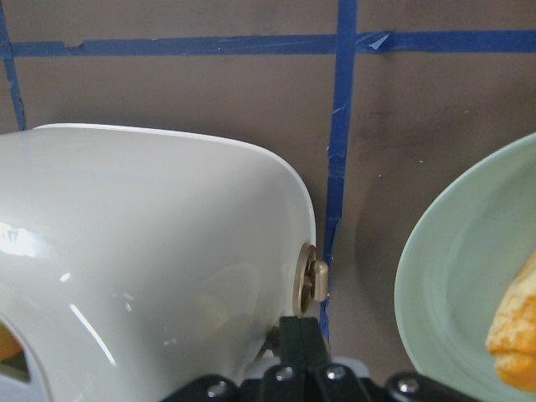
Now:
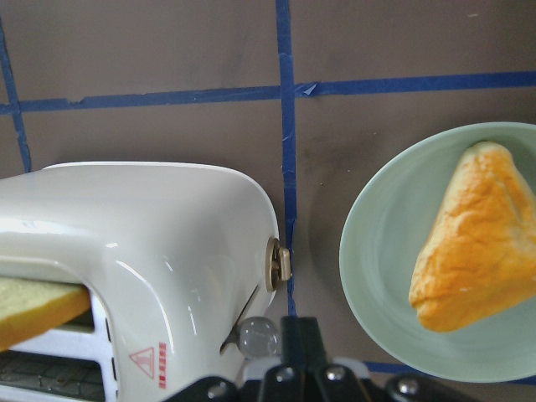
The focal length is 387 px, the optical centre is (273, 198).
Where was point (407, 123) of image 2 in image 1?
[518, 100]
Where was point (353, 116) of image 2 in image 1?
[437, 85]
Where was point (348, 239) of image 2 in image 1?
[411, 255]
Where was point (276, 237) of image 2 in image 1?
[313, 243]
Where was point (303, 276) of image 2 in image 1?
[342, 291]
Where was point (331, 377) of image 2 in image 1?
on the gripper
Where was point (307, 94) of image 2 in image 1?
[374, 48]
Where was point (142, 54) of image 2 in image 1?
out of view
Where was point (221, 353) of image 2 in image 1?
out of view
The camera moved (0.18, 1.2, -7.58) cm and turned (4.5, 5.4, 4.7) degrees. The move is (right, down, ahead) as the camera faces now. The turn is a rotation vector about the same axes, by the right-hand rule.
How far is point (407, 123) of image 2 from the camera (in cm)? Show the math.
Match in image 1: (518, 100)
Lens distortion: small
Without the rotation = (518, 100) rotated by (-4.5, -5.4, -4.7) degrees = (459, 119)
Parallax in x = 459 - 407 = 52 px
Pixels from centre = 459 - 273 = 186 px
Depth = (focal length · move right - pixels from centre · move ahead) / parallax = (387 · 0.18 - 186 · (-7.58)) / 52 = (69.66 - (-1409.88)) / 52 = 1479.54 / 52 = 28.5 cm
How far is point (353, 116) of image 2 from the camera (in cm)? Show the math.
Match in image 1: (437, 85)
Lens distortion: small
Without the rotation = (437, 85) rotated by (-4.5, -5.4, -4.7) degrees = (385, 110)
Parallax in x = 385 - 353 = 32 px
Pixels from centre = 385 - 273 = 112 px
Depth = (focal length · move right - pixels from centre · move ahead) / parallax = (387 · 0.18 - 112 · (-7.58)) / 32 = (69.66 - (-848.96)) / 32 = 918.62 / 32 = 28.7 cm
